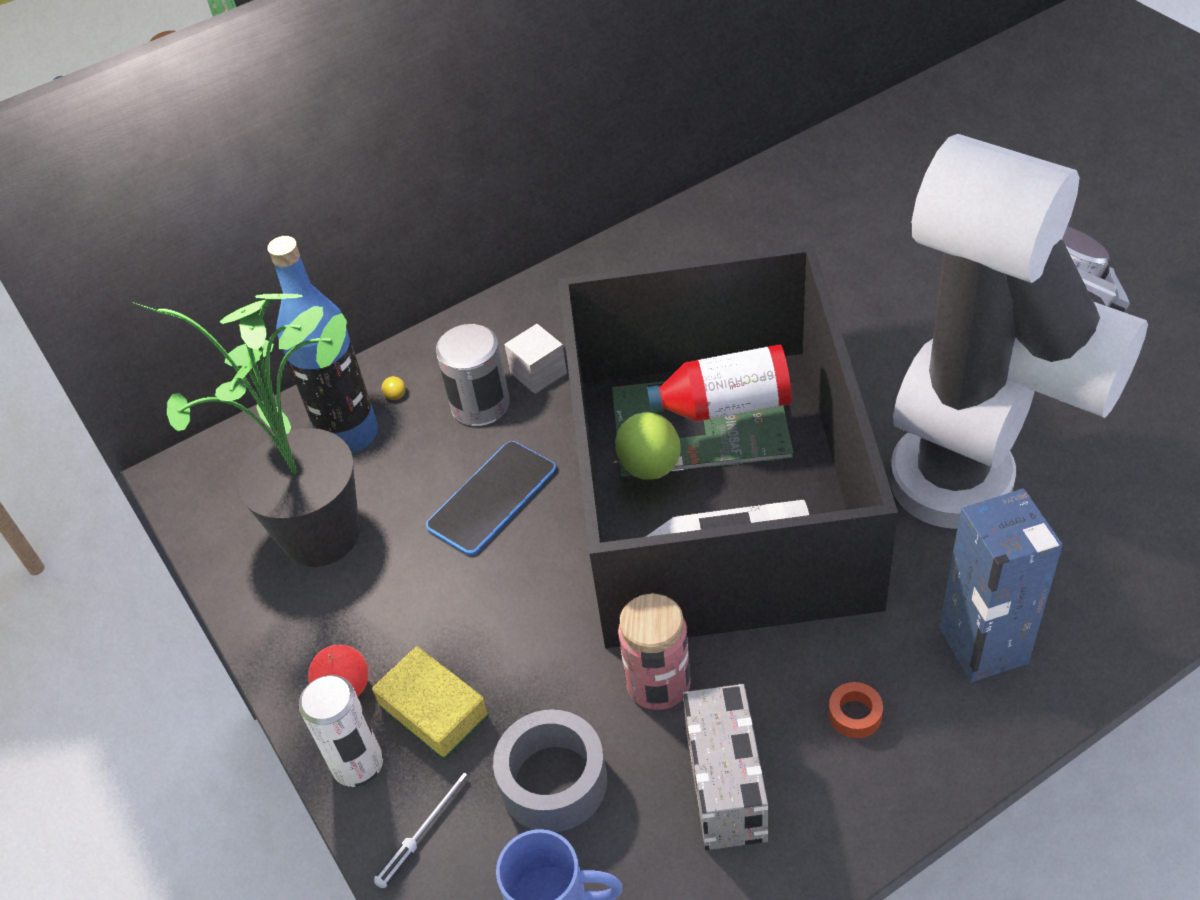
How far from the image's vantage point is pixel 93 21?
11.753 ft

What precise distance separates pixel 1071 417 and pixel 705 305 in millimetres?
449

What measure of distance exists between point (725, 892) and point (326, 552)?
58.1cm

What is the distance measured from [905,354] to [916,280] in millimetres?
137

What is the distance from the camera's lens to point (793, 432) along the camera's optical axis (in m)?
1.58

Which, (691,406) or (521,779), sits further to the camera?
(691,406)

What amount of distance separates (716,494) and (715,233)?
0.46 m

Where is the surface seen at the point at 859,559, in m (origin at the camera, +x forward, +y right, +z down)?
(1.331, 0.260, 0.110)

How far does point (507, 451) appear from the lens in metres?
1.59

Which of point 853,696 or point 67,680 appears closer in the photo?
point 853,696

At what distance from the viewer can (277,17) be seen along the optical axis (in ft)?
4.59

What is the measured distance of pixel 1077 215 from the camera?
178.5cm

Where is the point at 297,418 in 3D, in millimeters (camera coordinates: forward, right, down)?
(1671, -381, -40)

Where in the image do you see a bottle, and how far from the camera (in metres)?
(725, 385), 1.473 metres

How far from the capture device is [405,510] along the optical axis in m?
1.56

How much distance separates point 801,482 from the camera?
5.008 ft

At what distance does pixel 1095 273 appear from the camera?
5.078 ft
